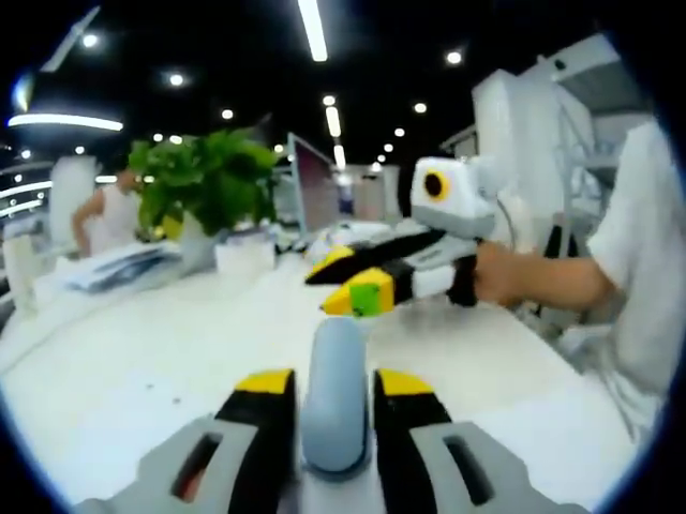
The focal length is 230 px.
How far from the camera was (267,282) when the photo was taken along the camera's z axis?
307 millimetres

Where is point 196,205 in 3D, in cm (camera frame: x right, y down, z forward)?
(-22.5, -9.2, 29.0)

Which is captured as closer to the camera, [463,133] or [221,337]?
[221,337]

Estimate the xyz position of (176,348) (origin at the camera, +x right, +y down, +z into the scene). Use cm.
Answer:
(-13.6, 6.8, 14.0)

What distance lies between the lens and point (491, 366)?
0.129 metres

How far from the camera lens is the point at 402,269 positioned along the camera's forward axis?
0.150 m

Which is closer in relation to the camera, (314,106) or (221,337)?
(221,337)

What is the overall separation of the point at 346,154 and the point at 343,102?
2.324 metres

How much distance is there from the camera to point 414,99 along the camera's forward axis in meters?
3.075

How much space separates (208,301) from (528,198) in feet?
8.169

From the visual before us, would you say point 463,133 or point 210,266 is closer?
point 210,266

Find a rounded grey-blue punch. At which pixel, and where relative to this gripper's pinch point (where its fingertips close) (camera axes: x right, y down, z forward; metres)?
(336, 391), offset (0.000, -0.009, -0.058)

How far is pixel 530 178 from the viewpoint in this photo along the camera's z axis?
1520 millimetres

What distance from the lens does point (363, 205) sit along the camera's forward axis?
6.321 m

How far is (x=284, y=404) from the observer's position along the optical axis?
74mm

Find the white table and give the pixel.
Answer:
(139,364)

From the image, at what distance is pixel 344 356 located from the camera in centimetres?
7.7

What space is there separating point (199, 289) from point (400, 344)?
0.259m

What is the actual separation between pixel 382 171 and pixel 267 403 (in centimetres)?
655.9

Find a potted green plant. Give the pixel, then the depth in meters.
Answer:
[203,182], 0.278 meters
